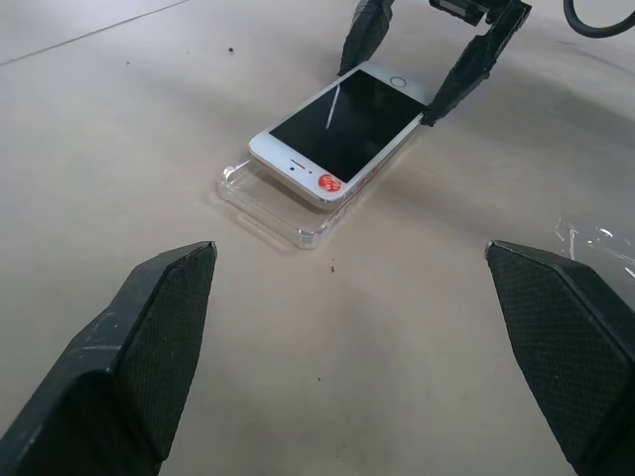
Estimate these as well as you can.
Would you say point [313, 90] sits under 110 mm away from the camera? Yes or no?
no

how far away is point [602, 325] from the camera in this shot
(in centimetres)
about 6.1 cm

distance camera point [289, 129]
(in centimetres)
about 20.0 cm

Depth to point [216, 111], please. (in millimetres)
about 221 mm

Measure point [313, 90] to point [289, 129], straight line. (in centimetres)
about 6.3 cm

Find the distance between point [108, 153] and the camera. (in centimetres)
about 19.2 cm

